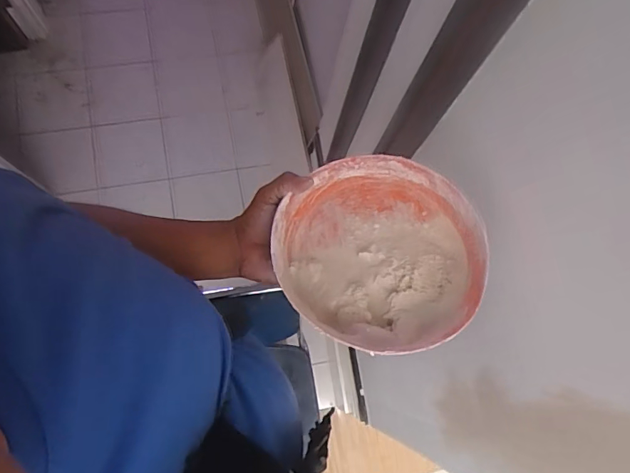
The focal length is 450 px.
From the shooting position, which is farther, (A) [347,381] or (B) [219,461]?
(A) [347,381]

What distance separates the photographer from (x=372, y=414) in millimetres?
1182

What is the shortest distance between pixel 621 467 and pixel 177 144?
1823 millimetres

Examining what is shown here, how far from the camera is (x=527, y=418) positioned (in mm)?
525

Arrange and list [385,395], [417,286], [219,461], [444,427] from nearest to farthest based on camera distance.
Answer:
1. [219,461]
2. [417,286]
3. [444,427]
4. [385,395]

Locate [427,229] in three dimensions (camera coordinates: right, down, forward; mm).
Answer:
(123, -7, 491)

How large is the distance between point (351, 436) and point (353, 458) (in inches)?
3.10

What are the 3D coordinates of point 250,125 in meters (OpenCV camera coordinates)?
(-0.280, -0.482, 1.949)

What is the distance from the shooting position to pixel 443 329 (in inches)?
16.73

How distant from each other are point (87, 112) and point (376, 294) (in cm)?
175.2

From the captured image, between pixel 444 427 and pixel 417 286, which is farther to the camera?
pixel 444 427

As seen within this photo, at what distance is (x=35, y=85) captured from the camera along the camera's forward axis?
1776mm

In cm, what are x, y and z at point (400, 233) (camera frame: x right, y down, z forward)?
(9.4, -0.4, 49.3)

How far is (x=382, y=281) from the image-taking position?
47.3 centimetres

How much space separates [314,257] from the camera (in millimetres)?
497

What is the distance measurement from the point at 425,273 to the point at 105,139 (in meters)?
1.737

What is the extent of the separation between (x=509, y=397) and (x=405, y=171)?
1.041ft

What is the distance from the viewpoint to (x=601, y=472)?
0.416 meters

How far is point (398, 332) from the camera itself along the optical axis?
44.8 cm

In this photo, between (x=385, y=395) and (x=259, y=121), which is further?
(x=259, y=121)

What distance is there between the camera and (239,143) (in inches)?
76.01

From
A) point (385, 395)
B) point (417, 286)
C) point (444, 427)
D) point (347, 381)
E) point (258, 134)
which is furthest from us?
point (258, 134)

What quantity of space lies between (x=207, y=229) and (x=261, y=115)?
1563 mm
